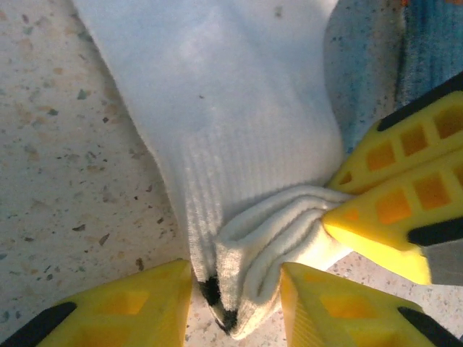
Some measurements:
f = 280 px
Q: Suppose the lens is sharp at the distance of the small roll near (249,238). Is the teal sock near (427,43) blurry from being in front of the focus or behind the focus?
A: Behind the focus
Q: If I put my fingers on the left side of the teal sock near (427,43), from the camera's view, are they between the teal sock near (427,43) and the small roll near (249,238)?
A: Yes
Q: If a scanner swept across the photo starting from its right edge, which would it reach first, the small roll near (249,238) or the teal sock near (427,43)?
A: The teal sock
